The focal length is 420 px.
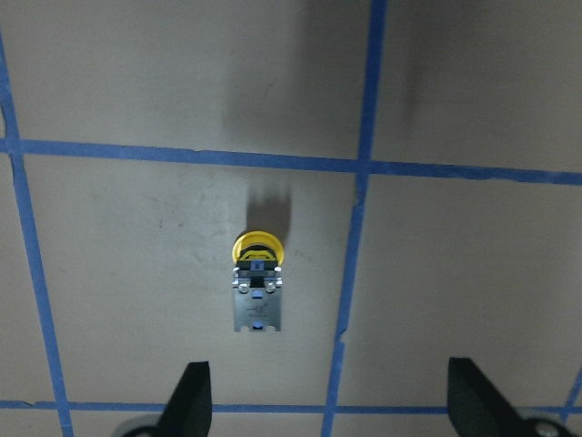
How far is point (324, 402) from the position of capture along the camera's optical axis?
397 millimetres

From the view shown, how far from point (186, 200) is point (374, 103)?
0.150 m

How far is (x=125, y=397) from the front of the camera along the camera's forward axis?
378mm

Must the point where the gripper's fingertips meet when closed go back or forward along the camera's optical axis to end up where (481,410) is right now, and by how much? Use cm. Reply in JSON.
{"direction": "back", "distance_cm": 4.1}

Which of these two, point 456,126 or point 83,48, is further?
point 456,126

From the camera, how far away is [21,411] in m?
0.377

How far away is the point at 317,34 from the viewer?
270 millimetres

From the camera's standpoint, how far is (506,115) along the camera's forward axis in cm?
29.8

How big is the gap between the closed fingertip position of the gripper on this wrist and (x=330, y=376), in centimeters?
24.1

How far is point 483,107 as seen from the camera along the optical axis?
0.968 ft

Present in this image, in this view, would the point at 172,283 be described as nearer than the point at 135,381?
Yes

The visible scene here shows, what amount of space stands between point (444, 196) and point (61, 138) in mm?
276

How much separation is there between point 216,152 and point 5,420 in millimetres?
320

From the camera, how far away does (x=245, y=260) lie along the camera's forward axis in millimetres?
281

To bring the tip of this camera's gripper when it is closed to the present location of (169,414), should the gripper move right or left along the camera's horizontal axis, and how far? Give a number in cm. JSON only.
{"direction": "left", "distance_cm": 4.6}

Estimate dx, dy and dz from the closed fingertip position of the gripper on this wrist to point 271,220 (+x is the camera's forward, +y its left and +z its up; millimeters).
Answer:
(159, 29, 57)

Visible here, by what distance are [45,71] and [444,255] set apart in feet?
1.031

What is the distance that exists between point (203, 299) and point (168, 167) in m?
0.113

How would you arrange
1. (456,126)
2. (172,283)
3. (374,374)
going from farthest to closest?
(374,374) → (172,283) → (456,126)

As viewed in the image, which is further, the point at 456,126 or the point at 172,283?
the point at 172,283

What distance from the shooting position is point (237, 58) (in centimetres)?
27.3

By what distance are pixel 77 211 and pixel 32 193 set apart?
3.2 cm

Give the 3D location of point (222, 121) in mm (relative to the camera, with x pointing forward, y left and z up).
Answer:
(288, 49, 67)

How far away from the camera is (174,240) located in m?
0.321

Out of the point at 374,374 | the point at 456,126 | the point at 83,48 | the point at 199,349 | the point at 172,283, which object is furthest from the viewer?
the point at 374,374

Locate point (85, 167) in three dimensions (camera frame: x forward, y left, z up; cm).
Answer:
(29.4, 14.5, 3.7)

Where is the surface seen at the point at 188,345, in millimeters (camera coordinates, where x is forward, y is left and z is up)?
(361, 90, -107)
